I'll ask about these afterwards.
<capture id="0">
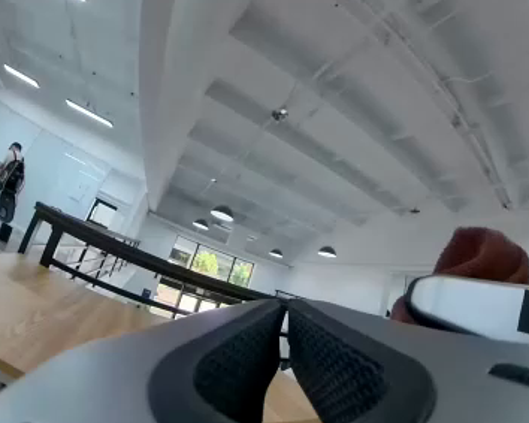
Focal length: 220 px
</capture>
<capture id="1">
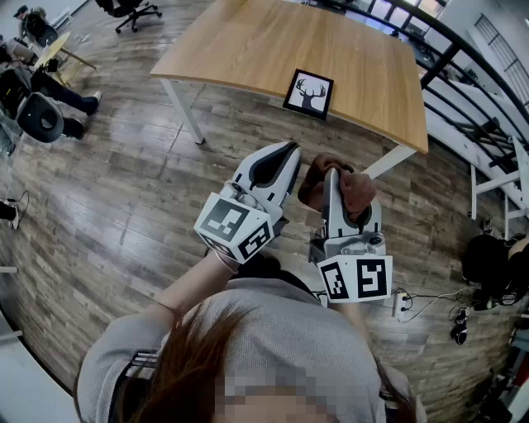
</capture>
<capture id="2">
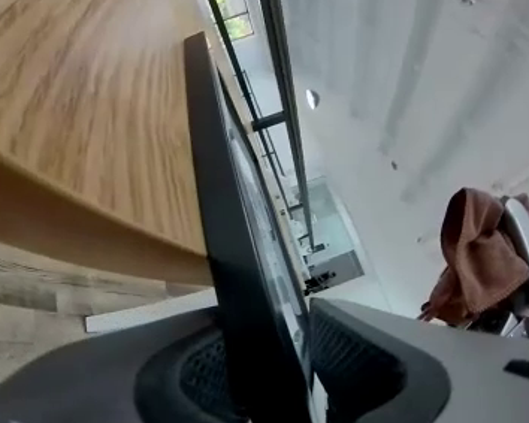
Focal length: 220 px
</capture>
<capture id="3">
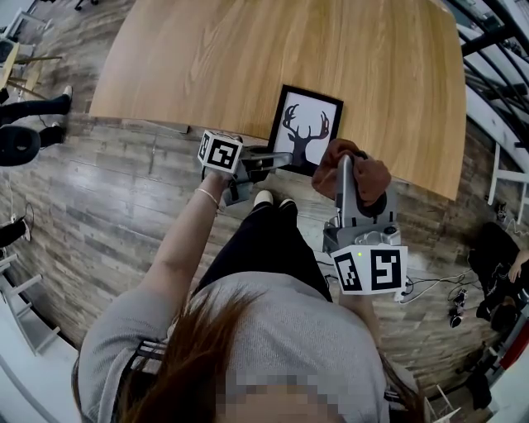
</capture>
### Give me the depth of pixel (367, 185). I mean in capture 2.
6.30 m

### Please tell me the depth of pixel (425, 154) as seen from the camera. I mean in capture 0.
3.24 m

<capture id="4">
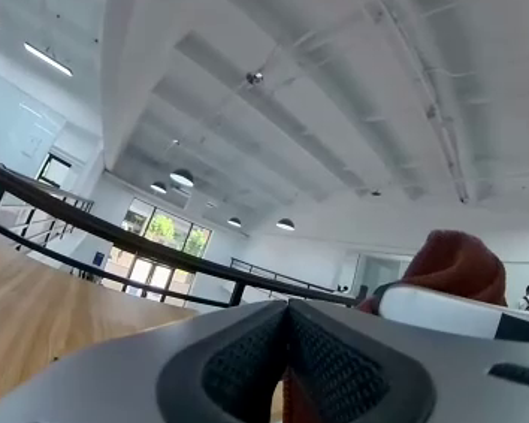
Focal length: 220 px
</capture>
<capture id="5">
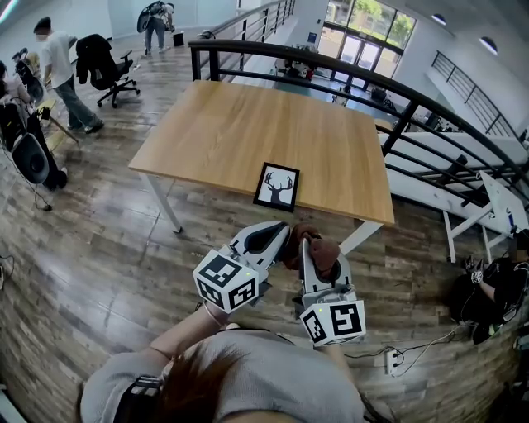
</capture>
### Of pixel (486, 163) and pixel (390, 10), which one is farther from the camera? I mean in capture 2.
pixel (390, 10)

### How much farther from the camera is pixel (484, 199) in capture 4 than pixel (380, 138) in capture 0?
0.53 m

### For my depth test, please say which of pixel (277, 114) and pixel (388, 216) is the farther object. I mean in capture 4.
pixel (388, 216)

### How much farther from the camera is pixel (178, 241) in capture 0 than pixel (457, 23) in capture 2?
6.32 m

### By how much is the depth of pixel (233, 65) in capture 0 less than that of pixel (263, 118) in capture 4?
1.22 m

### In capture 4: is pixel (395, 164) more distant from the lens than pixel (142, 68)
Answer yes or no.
yes

